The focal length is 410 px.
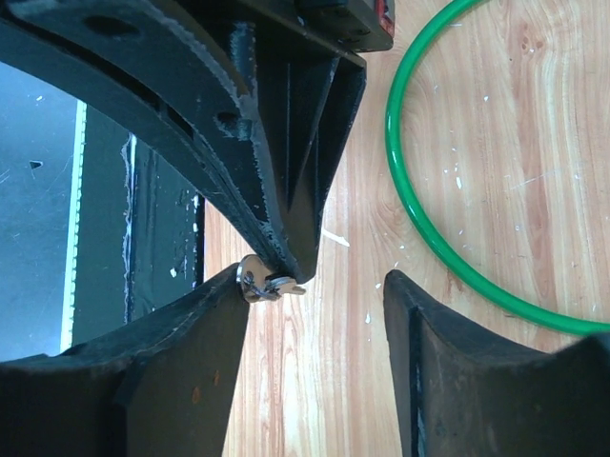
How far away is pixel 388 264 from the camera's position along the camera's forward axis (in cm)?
31.3

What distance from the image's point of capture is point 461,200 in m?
0.305

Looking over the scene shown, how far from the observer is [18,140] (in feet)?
1.371

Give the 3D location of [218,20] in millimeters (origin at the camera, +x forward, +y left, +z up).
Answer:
(80, 17, 41)

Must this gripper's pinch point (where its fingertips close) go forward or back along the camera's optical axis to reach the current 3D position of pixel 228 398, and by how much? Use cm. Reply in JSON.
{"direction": "back", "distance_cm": 2.6}

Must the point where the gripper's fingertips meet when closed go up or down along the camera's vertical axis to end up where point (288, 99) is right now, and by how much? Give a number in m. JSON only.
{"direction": "up", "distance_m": 0.055}

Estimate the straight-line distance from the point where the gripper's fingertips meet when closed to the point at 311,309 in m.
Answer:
0.181

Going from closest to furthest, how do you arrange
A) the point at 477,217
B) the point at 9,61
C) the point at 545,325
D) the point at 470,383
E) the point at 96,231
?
the point at 470,383 → the point at 9,61 → the point at 545,325 → the point at 477,217 → the point at 96,231

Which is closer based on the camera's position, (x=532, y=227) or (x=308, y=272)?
(x=308, y=272)

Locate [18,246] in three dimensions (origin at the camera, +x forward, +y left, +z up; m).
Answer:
(0.401, 0.269, -0.017)

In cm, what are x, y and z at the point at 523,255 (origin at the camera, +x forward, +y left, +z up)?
(28.8, -16.0, -2.0)

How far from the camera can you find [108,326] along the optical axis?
365 mm

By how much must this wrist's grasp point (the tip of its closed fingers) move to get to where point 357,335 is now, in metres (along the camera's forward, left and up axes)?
(0.162, -0.037, -0.065)

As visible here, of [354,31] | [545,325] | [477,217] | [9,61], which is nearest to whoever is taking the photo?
[9,61]

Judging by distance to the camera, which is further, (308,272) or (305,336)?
(305,336)

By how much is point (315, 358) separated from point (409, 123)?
7.88 inches

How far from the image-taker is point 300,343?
0.323m

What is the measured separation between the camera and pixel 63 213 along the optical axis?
1.288 ft

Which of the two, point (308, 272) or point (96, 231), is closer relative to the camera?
point (308, 272)

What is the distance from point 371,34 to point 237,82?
5.5 centimetres

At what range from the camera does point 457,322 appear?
0.090m

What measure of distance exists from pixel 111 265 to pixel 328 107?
1.007 ft

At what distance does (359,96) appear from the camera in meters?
0.135

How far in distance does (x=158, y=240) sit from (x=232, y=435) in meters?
0.173

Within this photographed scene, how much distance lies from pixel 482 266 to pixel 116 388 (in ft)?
0.924

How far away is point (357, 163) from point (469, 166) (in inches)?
3.41

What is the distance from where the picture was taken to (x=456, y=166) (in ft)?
1.014
